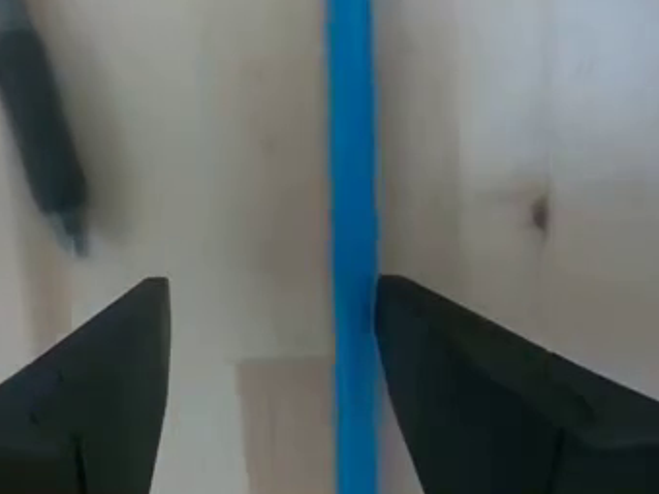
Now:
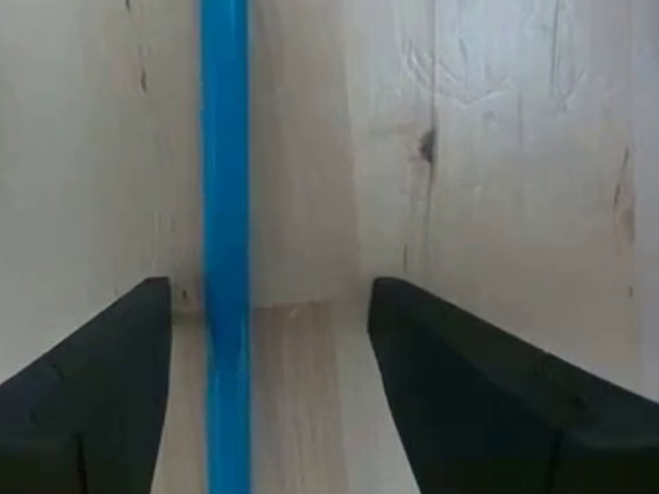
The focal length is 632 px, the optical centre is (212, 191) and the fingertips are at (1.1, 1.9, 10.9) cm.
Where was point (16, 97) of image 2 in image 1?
[160, 160]
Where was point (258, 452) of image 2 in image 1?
[385, 482]
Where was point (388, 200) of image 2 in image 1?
[500, 256]
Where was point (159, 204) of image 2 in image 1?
[291, 254]
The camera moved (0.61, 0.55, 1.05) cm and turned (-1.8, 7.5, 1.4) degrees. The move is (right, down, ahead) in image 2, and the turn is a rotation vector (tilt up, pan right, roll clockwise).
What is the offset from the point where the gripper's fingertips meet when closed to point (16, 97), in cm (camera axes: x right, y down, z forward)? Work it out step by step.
Match in image 1: (160, 160)
Lens distortion: small
Without the rotation = (160, 160) rotated by (1.8, -7.5, -1.4) degrees = (74, 142)
Parallax in x = 74 - 16 = 58 px
Pixels from centre = 74 - 212 = -138 px
Depth = (focal length × move right - pixels from centre × move ahead) / parallax = (632 × 0.61 - (-138) × 1.05) / 58 = (385.52 - (-144.9)) / 58 = 530.42 / 58 = 9.1 cm
Right of the camera = (x - centre x) × depth / focal length = (16 - 212) × 9.1 / 632 = -2.8 cm
Down from the camera = (y - centre y) × depth / focal length = (97 - 191) × 9.1 / 632 = -1.4 cm
From the fingertips = (right, down, depth) - fingertips = (-2.8, -1.4, 9.1) - (1.1, 1.9, 10.9) = (-3.9, -3.3, -1.8) cm
If I closed now, would that point be between the fingertips? no
